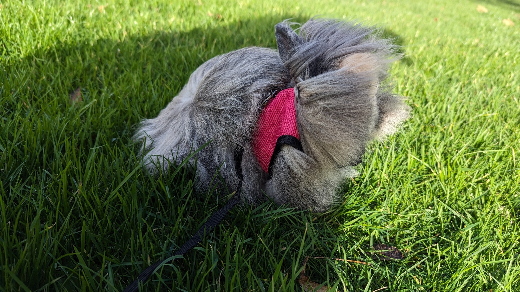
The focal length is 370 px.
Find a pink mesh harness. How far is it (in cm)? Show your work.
Position in the image: (276, 128)
Opposite edges: (263, 170), (291, 87)
Apparent span = sqrt((291 - 263)^2 + (170 - 87)^2) = 88 px
True span: about 9.1 cm
Distance = focal length * true span / apparent span = 370 * 9.1 / 88 = 38.3 cm
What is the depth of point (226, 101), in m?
0.396
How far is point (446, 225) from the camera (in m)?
0.451
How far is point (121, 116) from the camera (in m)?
0.539
